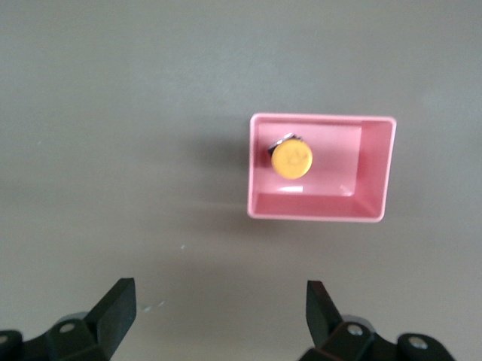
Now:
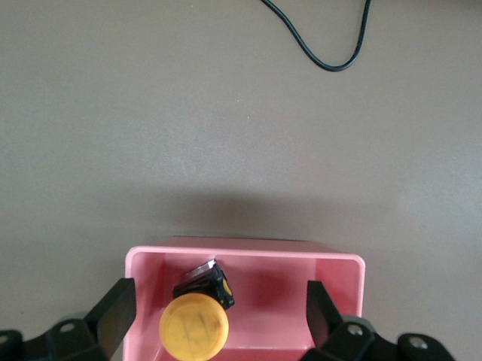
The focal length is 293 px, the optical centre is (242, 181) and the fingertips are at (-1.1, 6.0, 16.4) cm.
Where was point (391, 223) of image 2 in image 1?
[417, 109]
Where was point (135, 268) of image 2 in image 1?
[254, 128]
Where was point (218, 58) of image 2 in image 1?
out of view
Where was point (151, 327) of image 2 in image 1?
[255, 174]
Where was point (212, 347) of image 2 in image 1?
[303, 168]
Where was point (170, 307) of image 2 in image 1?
[278, 147]
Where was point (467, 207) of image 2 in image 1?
[477, 97]
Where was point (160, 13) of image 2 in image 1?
out of view
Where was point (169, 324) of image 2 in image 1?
[278, 156]
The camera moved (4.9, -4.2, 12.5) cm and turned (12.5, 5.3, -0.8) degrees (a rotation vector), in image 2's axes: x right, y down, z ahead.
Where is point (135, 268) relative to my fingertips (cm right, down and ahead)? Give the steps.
Match in image 1: (254, 128)
Lens distortion: small
Corrected for the turn = (254, 128) rotated by (-12.5, -5.3, 0.8) degrees = (227, 193)
Shift in x = 227 - 135 = 92 px
Pixels from centre = 227 - 242 = -15 px
Depth = (focal length × move right - pixels from centre × move ahead) / shift = (293 × 4.9 - (-15) × 12.5) / 92 = (1435.7 - (-187.5)) / 92 = 1623.2 / 92 = 17.6 cm
Right of the camera = (x - centre x) × depth / focal length = (135 - 242) × 17.6 / 293 = -6.4 cm
Down from the camera = (y - centre y) × depth / focal length = (268 - 181) × 17.6 / 293 = 5.2 cm
From the fingertips = (right, down, depth) - fingertips = (-6.4, 5.2, 17.6) - (-1.1, 6.0, 16.4) = (-5.3, -0.8, 1.2) cm
Is that point where the fingertips would close? no
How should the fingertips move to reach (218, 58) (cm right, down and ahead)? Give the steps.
Match in image 1: out of view, so can't triangulate
Estimated depth ≈ 24.1 cm
Right of the camera ≈ -2.0 cm
Down from the camera ≈ -10.3 cm
From the fingertips = (right, down, depth) - fingertips = (-2.0, -10.3, 24.1) - (-1.1, 6.0, 16.4) = (-0.9, -16.3, 7.7) cm
Is that point where the fingertips would close? no
